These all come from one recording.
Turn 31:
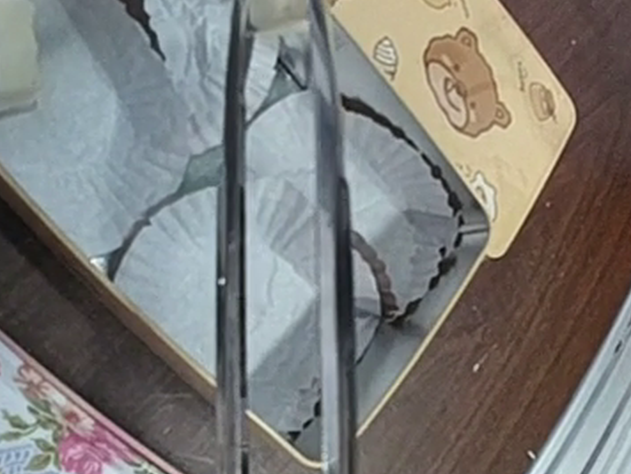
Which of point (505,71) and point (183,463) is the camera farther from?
point (505,71)
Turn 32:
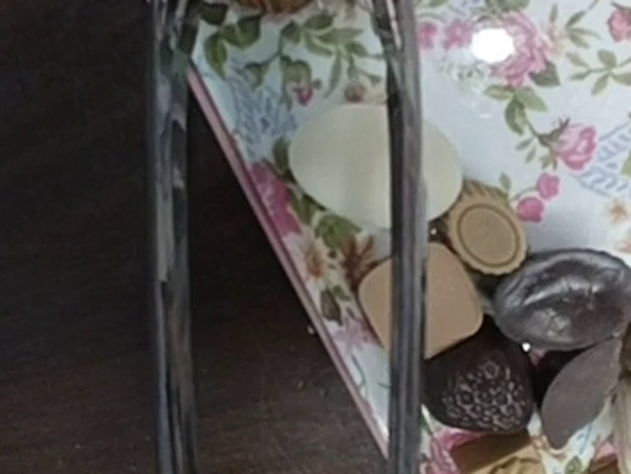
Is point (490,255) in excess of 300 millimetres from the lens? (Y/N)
N
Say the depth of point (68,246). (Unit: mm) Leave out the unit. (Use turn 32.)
166
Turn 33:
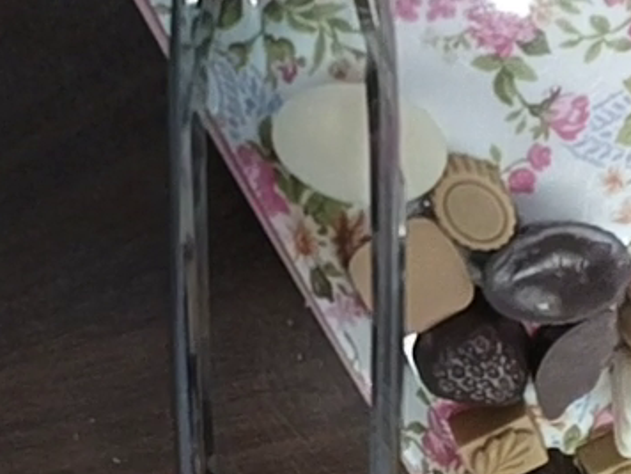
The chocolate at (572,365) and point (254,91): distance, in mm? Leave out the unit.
107
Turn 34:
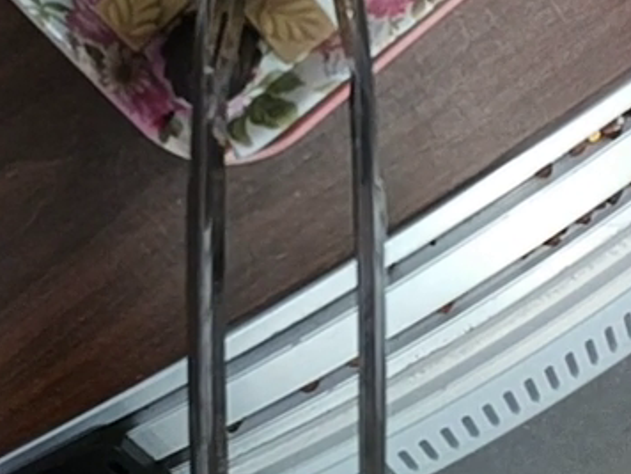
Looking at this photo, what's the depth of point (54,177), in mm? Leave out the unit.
188
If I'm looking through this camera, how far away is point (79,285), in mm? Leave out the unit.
208
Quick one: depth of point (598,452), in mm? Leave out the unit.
291
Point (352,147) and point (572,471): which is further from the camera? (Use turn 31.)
point (572,471)
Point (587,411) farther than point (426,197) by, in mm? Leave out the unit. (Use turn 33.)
21
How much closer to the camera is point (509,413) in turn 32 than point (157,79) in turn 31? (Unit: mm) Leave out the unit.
42
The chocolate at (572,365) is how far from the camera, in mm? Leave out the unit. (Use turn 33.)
143
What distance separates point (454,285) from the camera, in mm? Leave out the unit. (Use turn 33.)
143
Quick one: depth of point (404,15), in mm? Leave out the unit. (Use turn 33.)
139
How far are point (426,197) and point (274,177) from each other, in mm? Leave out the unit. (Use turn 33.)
37
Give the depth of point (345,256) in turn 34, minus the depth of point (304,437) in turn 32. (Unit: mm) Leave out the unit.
49
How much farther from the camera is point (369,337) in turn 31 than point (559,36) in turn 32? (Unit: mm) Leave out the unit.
87
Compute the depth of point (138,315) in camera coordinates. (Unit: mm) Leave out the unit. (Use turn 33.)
174
